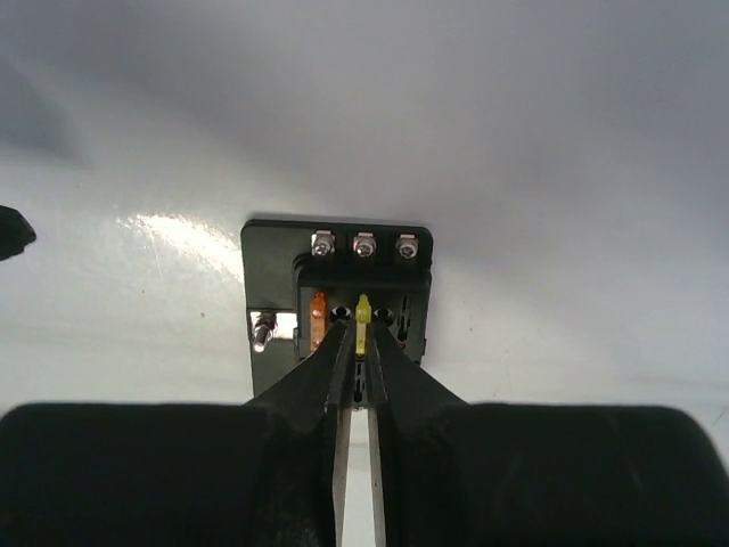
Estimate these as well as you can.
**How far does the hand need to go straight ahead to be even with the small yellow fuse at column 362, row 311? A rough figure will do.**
9 millimetres

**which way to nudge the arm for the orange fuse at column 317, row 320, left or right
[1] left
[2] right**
1

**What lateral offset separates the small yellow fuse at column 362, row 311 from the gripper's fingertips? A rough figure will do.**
4 millimetres right

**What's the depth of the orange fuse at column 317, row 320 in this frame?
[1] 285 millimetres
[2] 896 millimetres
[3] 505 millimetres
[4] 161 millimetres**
4

